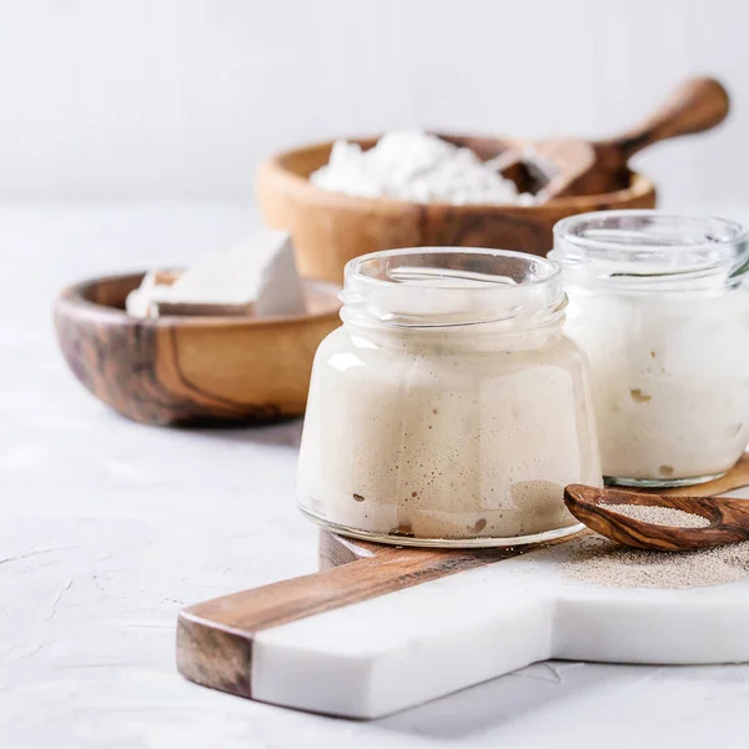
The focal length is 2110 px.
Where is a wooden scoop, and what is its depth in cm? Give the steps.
Location: (616, 152)
Edge pixels: (521, 185), (728, 97)
Size in pixels = √((728 − 521)² + (185 − 97)²) = 225 px
Actual size ≈ 9.7 cm
Distance = focal length × actual size / size in pixels = 2110 × 9.7 / 225 = 91.0 cm
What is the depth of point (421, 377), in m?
0.573
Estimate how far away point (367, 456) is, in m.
0.577
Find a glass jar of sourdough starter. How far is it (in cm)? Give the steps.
Location: (448, 403)
Edge pixels: (408, 543), (491, 251)
Size in pixels = √((491 − 408)² + (543 − 251)²) = 304 px
Actual size ≈ 8.3 cm
Distance = focal length × actual size / size in pixels = 2110 × 8.3 / 304 = 57.6 cm
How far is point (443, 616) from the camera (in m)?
0.548
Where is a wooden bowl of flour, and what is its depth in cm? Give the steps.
Location: (411, 220)
Edge pixels: (265, 212), (654, 205)
Size in pixels = √((654 − 265)² + (212 − 205)²) = 389 px
Actual size ≈ 15.0 cm
Distance = focal length × actual size / size in pixels = 2110 × 15.0 / 389 = 81.4 cm
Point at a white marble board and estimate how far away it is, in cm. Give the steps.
Location: (489, 636)
Edge pixels: (254, 665), (748, 602)
Size in pixels = √((748 − 254)² + (665 − 602)²) = 498 px
Actual size ≈ 13.0 cm
Distance = focal length × actual size / size in pixels = 2110 × 13.0 / 498 = 55.1 cm
